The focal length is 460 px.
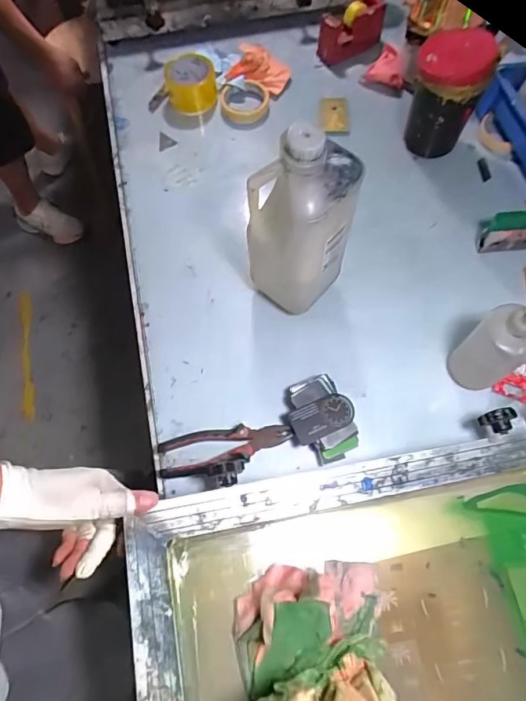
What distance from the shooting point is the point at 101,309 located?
1673mm

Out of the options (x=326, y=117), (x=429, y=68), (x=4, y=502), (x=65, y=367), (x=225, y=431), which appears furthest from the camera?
(x=65, y=367)

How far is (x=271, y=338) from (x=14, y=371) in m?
1.264

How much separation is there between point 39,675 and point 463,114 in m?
0.941

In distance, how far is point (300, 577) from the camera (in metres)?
0.424

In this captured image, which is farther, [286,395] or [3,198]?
[3,198]

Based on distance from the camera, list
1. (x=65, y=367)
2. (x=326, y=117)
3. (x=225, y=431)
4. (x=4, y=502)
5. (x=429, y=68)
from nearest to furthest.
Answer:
(x=4, y=502) → (x=225, y=431) → (x=429, y=68) → (x=326, y=117) → (x=65, y=367)

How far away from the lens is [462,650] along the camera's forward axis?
442 mm

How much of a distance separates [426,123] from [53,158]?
1609 millimetres

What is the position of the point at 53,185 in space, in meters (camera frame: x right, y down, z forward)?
(-0.898, -0.708, 1.958)

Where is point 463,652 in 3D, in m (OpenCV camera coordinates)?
(0.194, 0.291, 0.441)

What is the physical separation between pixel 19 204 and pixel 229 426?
1.483 meters

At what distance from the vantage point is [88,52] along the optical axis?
1.189 meters

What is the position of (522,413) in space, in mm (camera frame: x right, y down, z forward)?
(368, 90, 649)

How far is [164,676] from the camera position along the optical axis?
0.391 metres

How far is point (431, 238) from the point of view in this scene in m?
0.786

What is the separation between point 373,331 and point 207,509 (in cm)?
38.8

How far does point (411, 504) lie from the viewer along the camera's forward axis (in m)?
0.499

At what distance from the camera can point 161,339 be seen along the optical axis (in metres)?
0.733

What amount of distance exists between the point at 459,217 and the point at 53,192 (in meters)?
1.776

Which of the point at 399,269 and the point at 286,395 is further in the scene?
the point at 399,269

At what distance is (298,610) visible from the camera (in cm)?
42.9

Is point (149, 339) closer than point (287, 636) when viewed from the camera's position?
No
